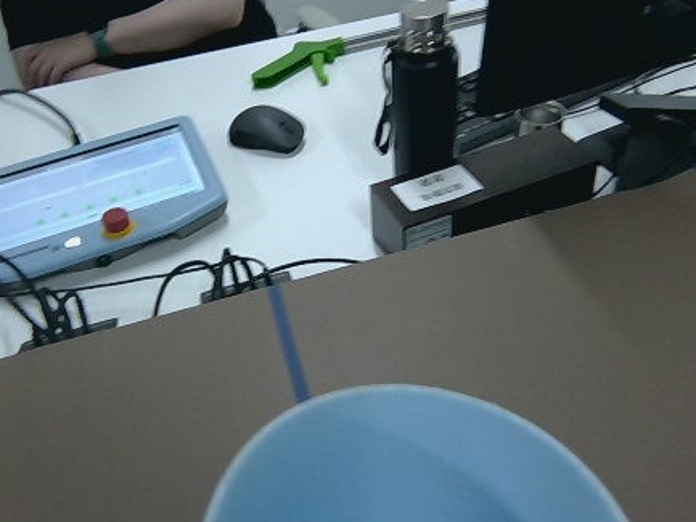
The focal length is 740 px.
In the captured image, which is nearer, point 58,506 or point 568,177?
point 58,506

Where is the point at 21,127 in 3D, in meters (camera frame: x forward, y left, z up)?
(1.040, 0.465, 0.190)

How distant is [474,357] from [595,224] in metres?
0.18

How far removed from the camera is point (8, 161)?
0.97m

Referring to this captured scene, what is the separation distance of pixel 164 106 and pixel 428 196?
496 millimetres

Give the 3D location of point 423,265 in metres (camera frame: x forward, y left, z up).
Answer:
(0.613, -0.062, -0.004)

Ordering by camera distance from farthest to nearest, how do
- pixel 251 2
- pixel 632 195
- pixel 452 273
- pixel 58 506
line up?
pixel 251 2
pixel 632 195
pixel 452 273
pixel 58 506

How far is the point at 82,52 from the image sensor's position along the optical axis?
128.1 centimetres

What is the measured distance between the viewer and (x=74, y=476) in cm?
49.3

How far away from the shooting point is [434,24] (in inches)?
27.16

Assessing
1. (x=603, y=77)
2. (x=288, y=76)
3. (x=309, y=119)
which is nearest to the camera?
(x=603, y=77)

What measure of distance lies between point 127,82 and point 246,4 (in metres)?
0.34

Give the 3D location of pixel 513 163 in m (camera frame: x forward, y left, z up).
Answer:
(0.765, -0.171, 0.102)

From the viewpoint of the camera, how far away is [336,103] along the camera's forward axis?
1019mm

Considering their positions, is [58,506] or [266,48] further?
[266,48]

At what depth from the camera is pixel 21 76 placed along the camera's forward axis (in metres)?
1.33

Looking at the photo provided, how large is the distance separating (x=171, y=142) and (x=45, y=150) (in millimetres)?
196

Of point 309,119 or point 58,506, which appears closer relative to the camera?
point 58,506

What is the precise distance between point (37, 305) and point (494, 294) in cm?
46.0

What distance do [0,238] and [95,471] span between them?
0.42 meters

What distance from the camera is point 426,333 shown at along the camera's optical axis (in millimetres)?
559

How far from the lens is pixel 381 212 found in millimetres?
743

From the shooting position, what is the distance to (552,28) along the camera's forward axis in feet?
2.18
